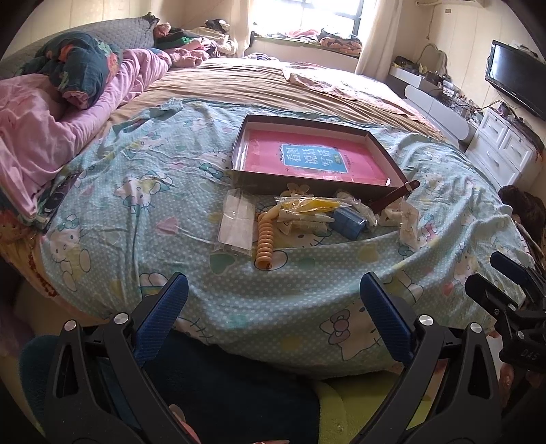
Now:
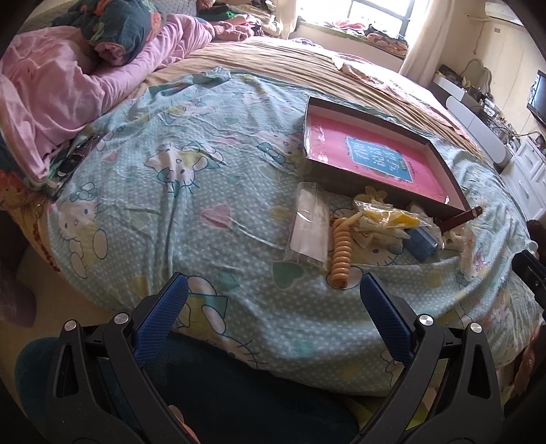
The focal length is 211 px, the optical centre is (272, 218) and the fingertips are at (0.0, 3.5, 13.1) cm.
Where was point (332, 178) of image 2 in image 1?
[259, 183]
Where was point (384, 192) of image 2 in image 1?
[307, 185]
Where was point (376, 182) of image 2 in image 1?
[301, 179]
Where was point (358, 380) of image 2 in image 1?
[301, 353]
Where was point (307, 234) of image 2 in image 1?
[231, 229]
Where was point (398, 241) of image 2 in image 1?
[321, 225]
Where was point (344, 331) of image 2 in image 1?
[272, 305]
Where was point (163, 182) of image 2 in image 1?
[128, 207]
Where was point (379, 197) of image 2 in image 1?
[301, 190]
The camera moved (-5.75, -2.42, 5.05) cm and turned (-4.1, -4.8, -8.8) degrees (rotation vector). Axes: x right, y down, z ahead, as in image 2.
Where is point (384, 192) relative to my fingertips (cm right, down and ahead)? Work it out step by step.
Match in image 1: (307, 185)
Lens distortion: too large to triangulate
Depth by eye ≈ 23.0 cm
Right of the camera ≈ 13.7 cm
Down from the camera ≈ -3.1 cm
Offset = (right, down, depth) - fingertips = (13.7, -3.1, 23.0) - (0.0, 3.5, 13.1) = (13.7, -6.6, 9.9) cm
Between the fingers? no
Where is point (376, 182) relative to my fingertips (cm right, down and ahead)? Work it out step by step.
Match in image 1: (301, 179)
Lens distortion: too large to triangulate
Depth by eye ≈ 22.2 cm
Right of the camera ≈ 12.1 cm
Down from the camera ≈ -4.1 cm
Offset = (right, down, depth) - fingertips = (12.1, -4.1, 22.2) - (0.0, 3.5, 13.1) = (12.1, -7.6, 9.1) cm
Between the fingers? no
